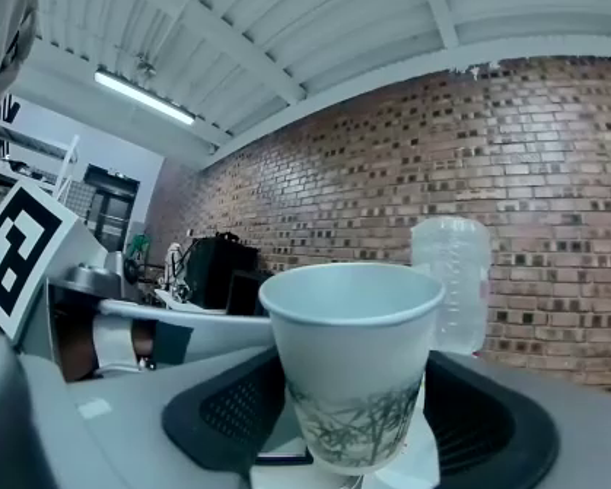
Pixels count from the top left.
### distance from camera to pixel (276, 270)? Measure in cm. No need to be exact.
about 159 cm

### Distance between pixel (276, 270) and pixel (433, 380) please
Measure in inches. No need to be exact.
about 61 in

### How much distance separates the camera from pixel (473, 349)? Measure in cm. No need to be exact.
about 47 cm

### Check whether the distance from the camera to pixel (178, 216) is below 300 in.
yes

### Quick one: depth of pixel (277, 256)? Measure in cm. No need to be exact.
about 162 cm

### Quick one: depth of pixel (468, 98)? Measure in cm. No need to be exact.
about 85 cm

